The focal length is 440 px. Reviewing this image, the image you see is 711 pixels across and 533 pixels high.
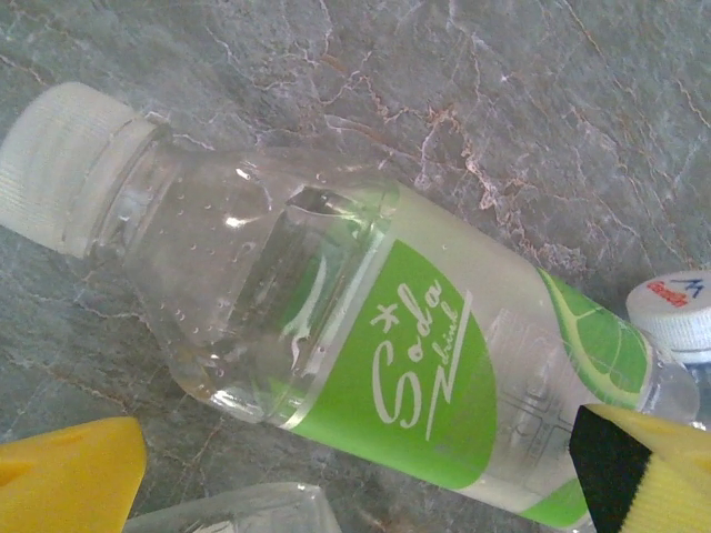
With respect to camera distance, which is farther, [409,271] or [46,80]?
[46,80]

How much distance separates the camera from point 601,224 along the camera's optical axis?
0.164 metres

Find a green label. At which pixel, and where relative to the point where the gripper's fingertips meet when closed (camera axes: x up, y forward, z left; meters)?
(411,372), offset (0.015, -0.011, -0.010)

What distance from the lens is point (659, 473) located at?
0.217 feet

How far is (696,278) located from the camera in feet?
0.475

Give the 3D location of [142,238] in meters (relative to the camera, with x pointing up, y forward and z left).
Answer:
(0.005, 0.075, 0.036)

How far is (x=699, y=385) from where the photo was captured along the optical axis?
13.3 cm

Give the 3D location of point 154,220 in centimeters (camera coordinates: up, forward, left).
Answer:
(0.8, 7.6, 3.4)

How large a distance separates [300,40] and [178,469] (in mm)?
130

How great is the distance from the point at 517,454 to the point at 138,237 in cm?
8.7

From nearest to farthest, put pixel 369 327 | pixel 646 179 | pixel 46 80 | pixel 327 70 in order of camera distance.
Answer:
pixel 369 327 → pixel 46 80 → pixel 327 70 → pixel 646 179

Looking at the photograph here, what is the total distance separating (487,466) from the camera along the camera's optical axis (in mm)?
91

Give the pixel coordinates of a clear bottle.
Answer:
(239, 511)

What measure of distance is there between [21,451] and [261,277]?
5.2 cm

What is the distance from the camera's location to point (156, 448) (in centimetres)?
12.5

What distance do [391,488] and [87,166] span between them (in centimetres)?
13.3

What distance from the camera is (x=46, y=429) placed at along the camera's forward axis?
0.116 m

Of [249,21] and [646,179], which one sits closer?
[249,21]

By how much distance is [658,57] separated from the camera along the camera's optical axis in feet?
0.539
